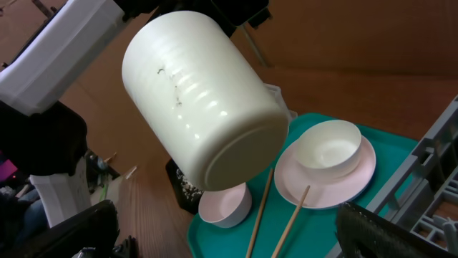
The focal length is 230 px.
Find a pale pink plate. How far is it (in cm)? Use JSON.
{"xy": [330, 193], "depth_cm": 39.7}
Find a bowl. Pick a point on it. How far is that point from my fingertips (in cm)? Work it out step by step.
Where the fingertips would meet: at (226, 213), depth ≈ 9.5 cm
Bowl: at (225, 205), depth ≈ 51.7 cm
Forward = object depth - fingertip depth = 51.7 - 9.5 = 42.2 cm
Right of the fingertips ≈ -0.4 cm
Down from the fingertips ≈ 13.7 cm
Total distance = √(forward² + right² + down²) = √(42.2² + (-0.4)² + 13.7²) = 44.4 cm
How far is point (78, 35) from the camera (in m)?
0.264
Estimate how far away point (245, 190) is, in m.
0.459
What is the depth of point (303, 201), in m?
0.388
